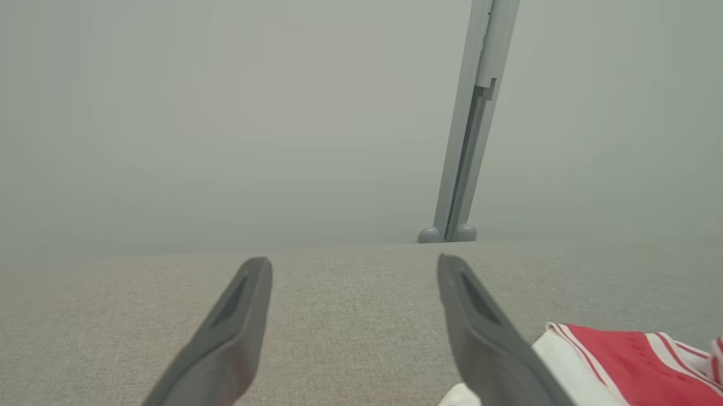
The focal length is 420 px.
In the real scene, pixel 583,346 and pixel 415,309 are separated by 124 mm, point to point.
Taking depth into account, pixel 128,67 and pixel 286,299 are 427 mm apart.
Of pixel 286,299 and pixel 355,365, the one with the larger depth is pixel 286,299.
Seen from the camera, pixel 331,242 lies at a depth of 744 mm.
